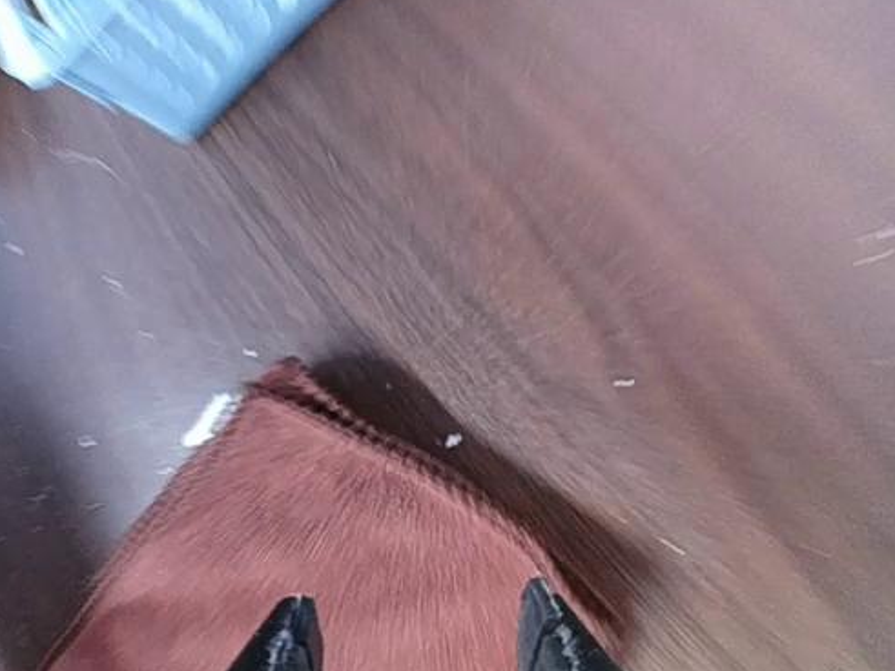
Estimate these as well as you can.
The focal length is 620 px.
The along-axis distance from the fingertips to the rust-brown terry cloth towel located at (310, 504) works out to 9.0cm.
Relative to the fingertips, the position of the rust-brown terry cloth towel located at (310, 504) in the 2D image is higher.
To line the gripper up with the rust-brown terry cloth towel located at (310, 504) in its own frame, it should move 3.5cm to the left and 5.6cm down.
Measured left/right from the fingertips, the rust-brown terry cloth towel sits 3.5cm to the left.
